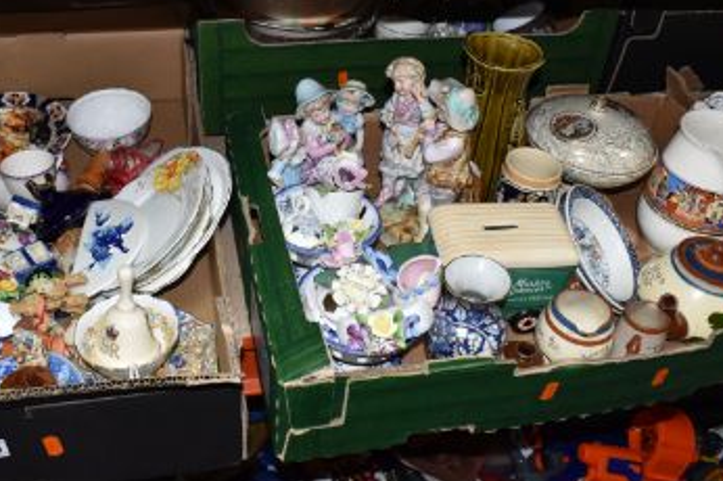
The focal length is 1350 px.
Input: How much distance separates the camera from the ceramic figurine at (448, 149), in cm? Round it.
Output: 174 cm.
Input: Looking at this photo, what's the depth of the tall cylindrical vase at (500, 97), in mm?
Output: 1794 mm.
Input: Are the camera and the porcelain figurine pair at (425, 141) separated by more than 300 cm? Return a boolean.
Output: False
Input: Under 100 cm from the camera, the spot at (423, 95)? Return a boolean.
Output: False
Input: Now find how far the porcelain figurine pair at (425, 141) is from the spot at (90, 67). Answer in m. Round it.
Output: 0.62 m.
